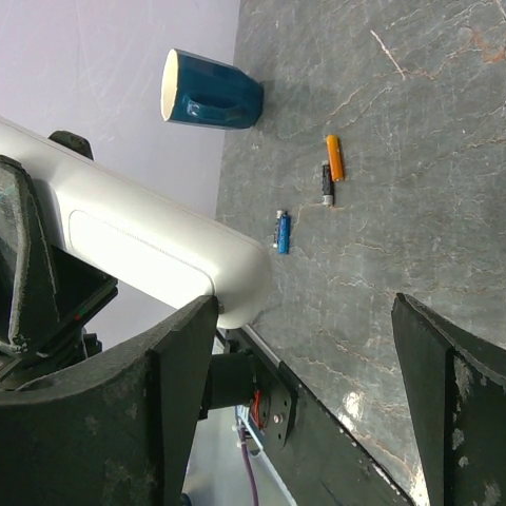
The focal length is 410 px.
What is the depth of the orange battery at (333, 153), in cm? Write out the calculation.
Physical span: about 4.4 cm
Opposite edges: (331, 134), (338, 180)
Span in the image = sqrt((338 - 331)^2 + (180 - 134)^2) = 47 px
Distance = focal length * physical span / span in the image = 410 * 4.4 / 47 = 38.4 cm
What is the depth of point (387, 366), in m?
0.31
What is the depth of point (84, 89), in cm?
59.1
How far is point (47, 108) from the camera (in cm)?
57.6
